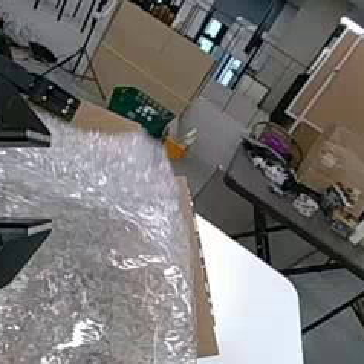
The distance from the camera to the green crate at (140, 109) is 10.6 feet.
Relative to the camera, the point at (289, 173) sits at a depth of 5.2 feet.
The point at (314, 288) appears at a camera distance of 8.4 feet.
